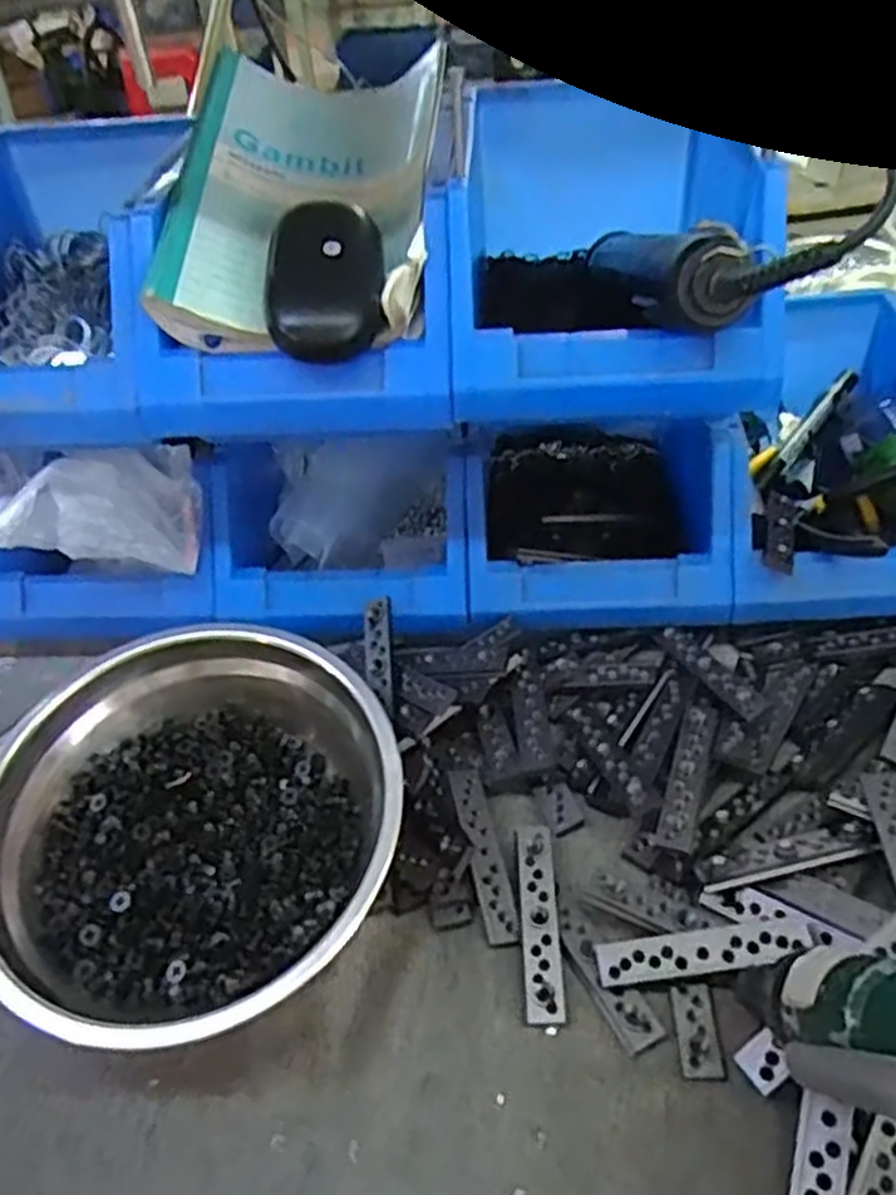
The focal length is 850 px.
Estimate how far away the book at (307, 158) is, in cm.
44.6
